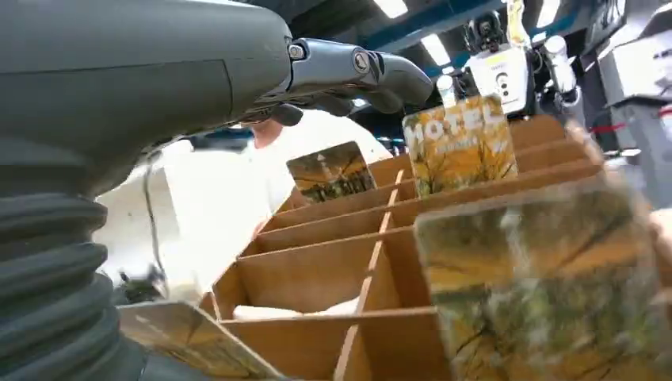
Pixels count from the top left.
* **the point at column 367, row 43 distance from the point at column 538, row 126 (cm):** 440.3
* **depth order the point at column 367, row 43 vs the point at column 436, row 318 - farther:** point at column 367, row 43
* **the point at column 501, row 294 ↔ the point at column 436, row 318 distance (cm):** 2.5
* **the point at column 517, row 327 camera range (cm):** 9.7
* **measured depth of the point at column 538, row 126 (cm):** 19.7
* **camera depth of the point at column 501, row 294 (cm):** 9.6
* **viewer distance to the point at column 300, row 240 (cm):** 21.1
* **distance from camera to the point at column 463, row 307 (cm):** 10.1
